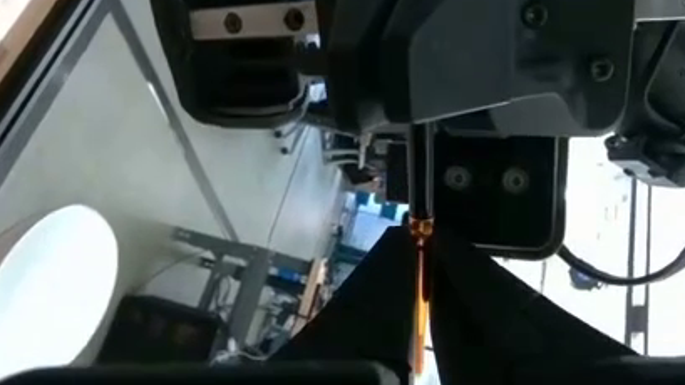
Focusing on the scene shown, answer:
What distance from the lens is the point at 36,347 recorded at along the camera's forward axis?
0.279m

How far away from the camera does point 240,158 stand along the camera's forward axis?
377.6cm

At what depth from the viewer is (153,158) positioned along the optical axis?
258.9 centimetres

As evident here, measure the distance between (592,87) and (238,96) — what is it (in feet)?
0.342

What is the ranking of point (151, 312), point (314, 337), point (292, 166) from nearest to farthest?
point (314, 337) < point (151, 312) < point (292, 166)

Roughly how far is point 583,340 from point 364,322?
0.085 ft

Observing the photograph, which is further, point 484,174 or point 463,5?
point 484,174

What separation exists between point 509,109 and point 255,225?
4.512m

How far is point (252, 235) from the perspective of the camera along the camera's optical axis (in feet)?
14.893

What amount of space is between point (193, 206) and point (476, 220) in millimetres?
3171

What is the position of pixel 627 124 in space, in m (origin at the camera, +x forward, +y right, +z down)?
(0.207, 0.113, -0.027)

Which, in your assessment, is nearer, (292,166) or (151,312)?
(151,312)

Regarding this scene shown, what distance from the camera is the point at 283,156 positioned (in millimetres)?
4909

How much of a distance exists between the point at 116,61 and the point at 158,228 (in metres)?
1.011

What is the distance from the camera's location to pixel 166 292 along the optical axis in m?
3.150

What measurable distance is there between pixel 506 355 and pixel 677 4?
102 mm

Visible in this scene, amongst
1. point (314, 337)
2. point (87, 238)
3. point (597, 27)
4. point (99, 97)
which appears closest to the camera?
point (314, 337)

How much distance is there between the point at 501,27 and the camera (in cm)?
9.4

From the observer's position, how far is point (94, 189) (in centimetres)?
218.2

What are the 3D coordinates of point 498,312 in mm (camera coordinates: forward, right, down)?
(70, 20, 15)

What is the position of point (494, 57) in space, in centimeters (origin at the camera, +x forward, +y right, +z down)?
(9.5, 2.7, -2.4)

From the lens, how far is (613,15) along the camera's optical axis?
110 mm

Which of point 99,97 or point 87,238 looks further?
point 99,97
